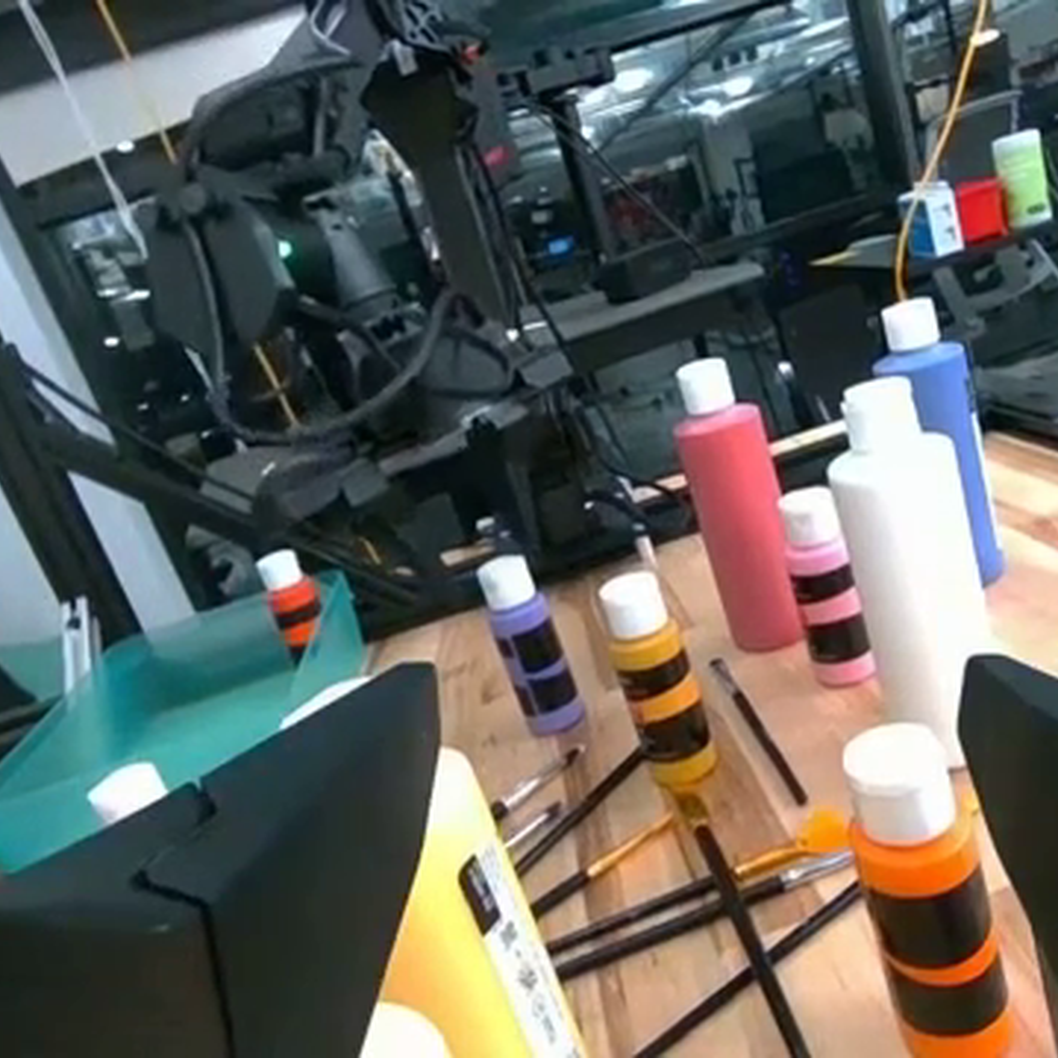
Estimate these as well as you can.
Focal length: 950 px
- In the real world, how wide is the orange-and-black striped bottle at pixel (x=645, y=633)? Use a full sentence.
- A grasp on the orange-and-black striped bottle at pixel (x=645, y=633) requires a jaw opening of about 3.2 centimeters.
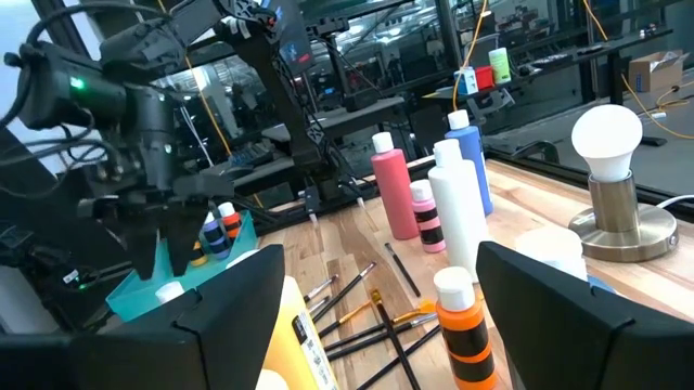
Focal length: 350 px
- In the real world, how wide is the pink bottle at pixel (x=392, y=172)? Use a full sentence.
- A grasp on the pink bottle at pixel (x=392, y=172) requires a jaw opening of about 4.5 centimeters.
